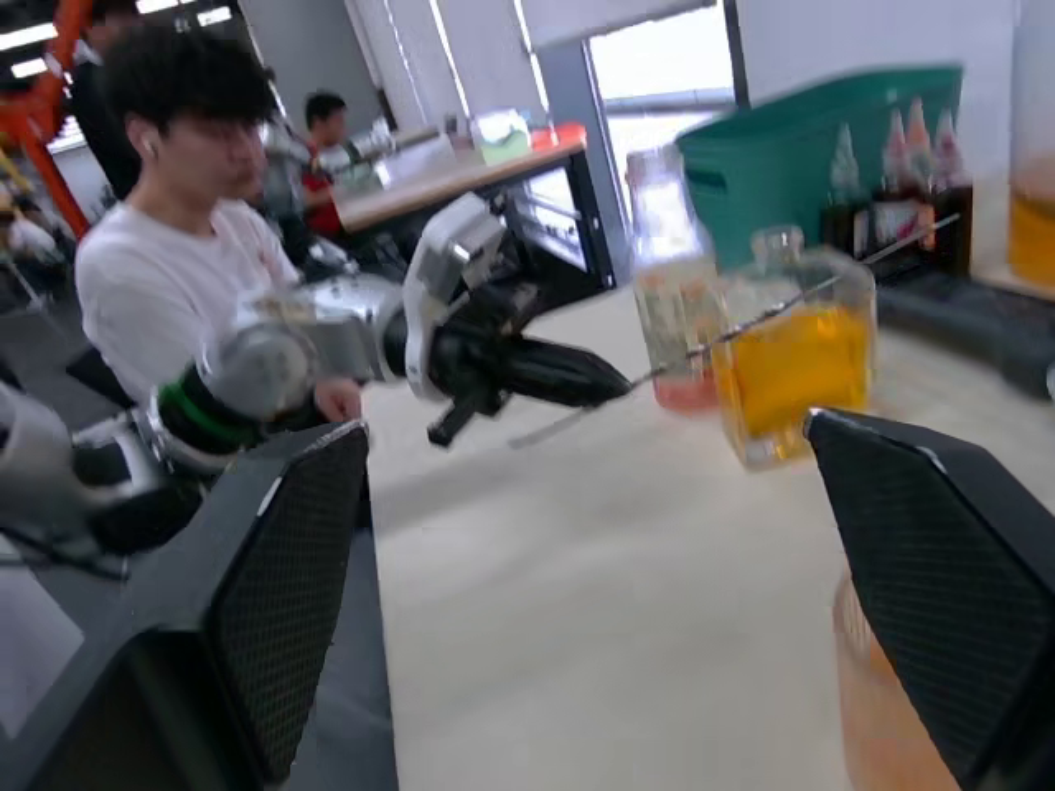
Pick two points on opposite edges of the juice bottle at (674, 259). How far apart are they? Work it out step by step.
Actual span: about 19.0 cm
Opposite edges: (666, 147), (685, 412)
Span in pixels = sqrt((685 - 666)^2 + (412 - 147)^2) = 266 px
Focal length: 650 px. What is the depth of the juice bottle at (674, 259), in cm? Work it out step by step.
Depth = focal length * actual span / span in pixels = 650 * 19.0 / 266 = 46.4 cm
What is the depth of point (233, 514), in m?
0.066
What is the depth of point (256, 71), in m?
0.875
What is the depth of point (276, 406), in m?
0.399
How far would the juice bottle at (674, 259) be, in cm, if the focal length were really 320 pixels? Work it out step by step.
Depth = focal length * actual span / span in pixels = 320 * 19.0 / 266 = 22.9 cm
